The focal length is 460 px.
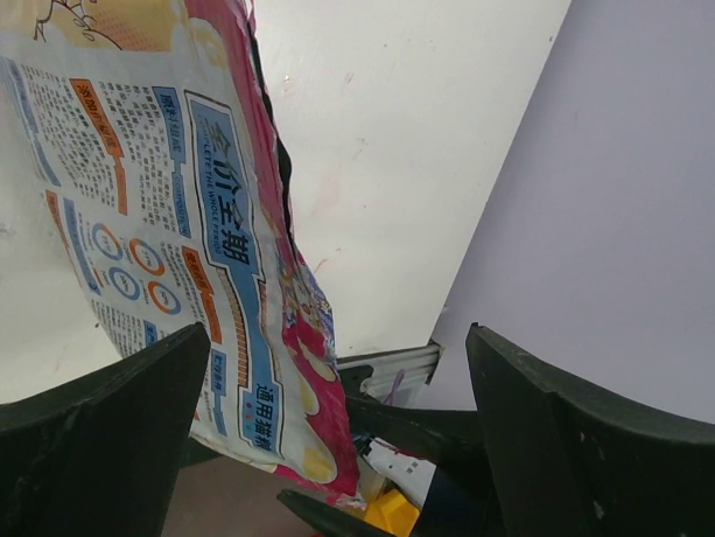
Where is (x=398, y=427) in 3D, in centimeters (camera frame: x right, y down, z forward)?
(2.1, 8.1, 22.9)

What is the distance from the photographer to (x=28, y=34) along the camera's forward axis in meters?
0.209

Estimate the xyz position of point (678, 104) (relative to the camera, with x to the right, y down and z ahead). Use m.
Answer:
(0.471, -0.241, 0.670)

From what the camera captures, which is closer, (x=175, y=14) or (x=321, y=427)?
(x=175, y=14)

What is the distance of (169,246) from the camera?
23.8 cm

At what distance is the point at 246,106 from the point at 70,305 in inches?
14.17

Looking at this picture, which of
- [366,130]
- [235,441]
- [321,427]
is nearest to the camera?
[321,427]

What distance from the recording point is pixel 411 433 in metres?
0.227

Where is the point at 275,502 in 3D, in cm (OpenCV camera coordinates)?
(-14.2, 40.6, 77.9)

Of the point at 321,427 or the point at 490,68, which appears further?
the point at 490,68

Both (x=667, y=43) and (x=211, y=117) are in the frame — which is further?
(x=667, y=43)

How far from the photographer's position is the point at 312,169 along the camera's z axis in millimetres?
539

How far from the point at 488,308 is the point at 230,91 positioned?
2.555 feet

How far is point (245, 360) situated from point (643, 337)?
66.6 cm

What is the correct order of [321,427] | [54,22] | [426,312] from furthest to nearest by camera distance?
1. [426,312]
2. [321,427]
3. [54,22]

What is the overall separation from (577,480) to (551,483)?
1.2 centimetres

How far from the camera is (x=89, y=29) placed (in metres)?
0.186

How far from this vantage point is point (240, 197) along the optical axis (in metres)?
0.190

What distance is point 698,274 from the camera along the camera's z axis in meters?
0.649

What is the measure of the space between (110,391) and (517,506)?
93mm

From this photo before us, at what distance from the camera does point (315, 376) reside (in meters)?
0.232

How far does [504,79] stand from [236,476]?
2.407 feet

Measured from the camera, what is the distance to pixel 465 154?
28.60 inches
